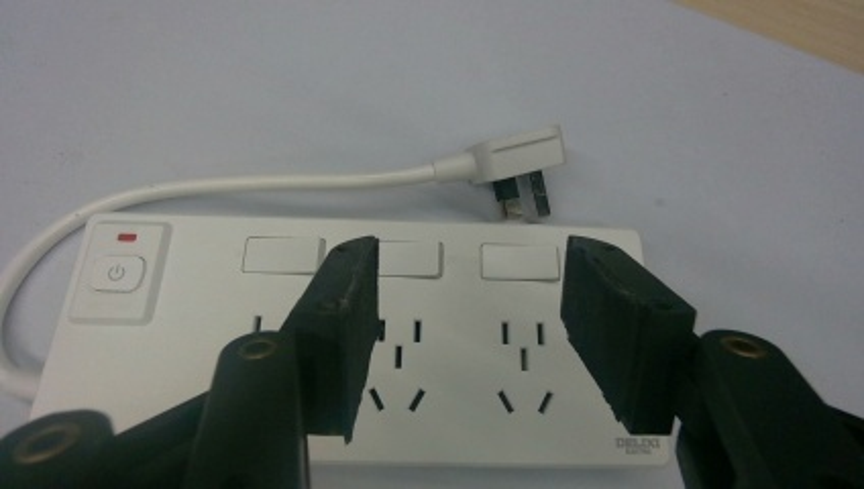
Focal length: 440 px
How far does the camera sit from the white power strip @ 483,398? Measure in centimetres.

About 14.8 centimetres.

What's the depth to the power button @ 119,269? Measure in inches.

About 6.1 inches.

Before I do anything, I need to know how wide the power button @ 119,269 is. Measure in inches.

About 0.5 inches.

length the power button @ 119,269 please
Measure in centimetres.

About 1.8 centimetres.

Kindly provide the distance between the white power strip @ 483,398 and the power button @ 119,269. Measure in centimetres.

About 13.6 centimetres.

